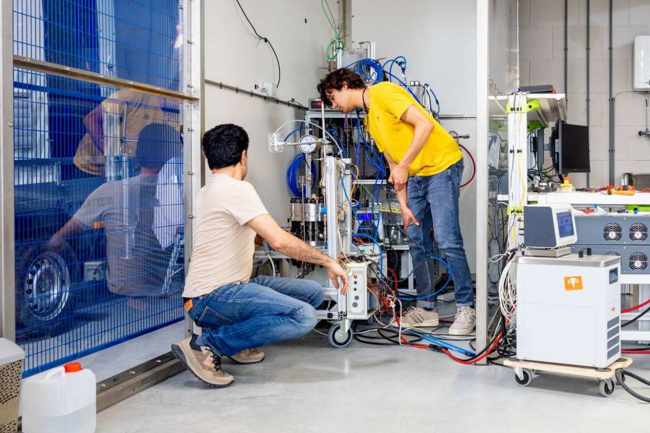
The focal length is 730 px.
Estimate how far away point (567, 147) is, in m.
4.207
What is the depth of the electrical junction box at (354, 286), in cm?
359.8
